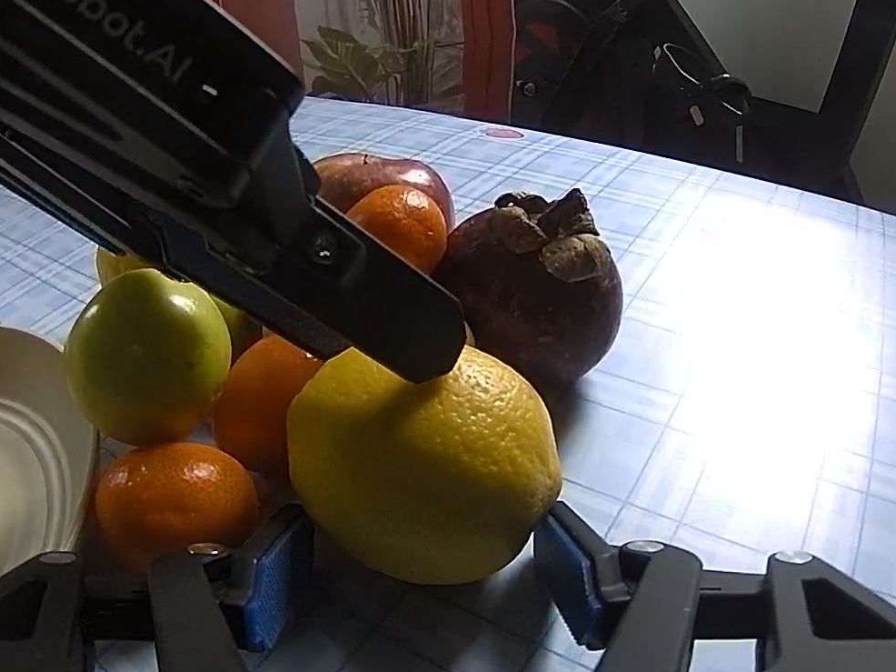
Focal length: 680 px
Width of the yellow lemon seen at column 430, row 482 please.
About 5.2 cm across.

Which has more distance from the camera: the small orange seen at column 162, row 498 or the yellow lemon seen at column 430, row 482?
The small orange lies farther out.

